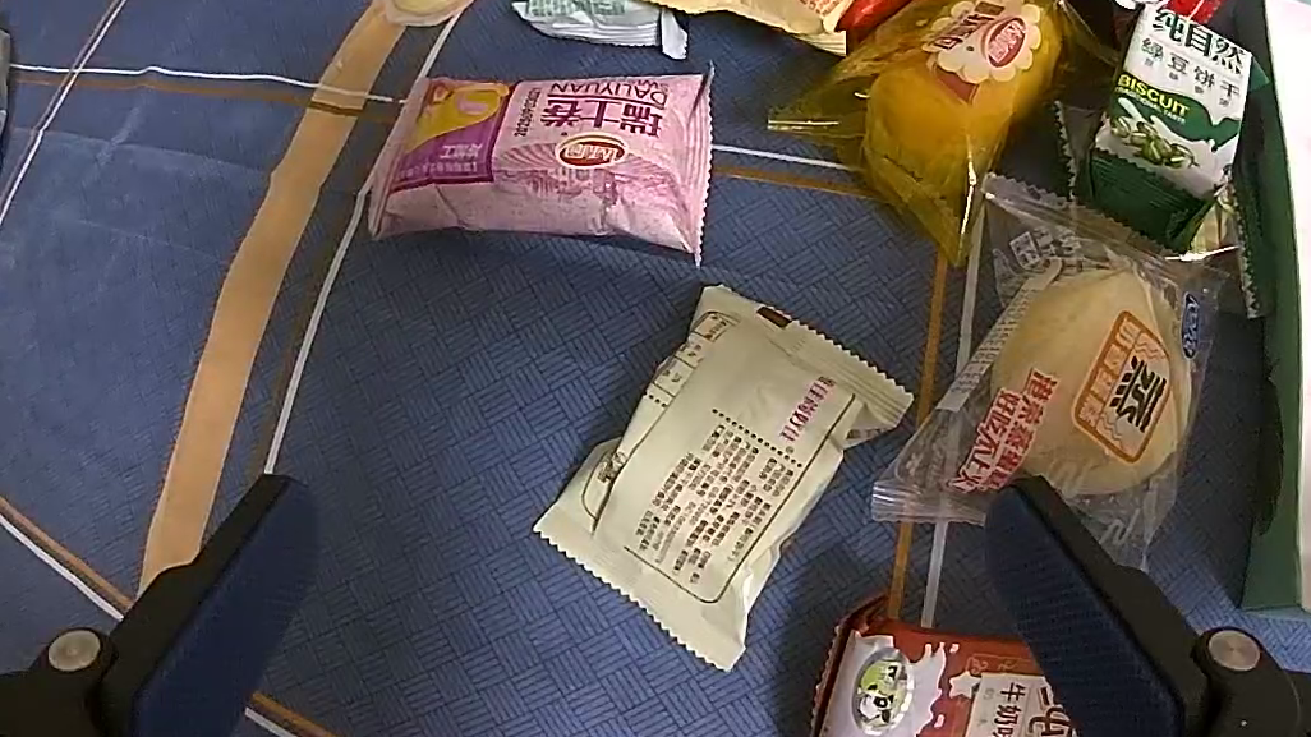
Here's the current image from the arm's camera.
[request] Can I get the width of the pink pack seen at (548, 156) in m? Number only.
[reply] 0.046
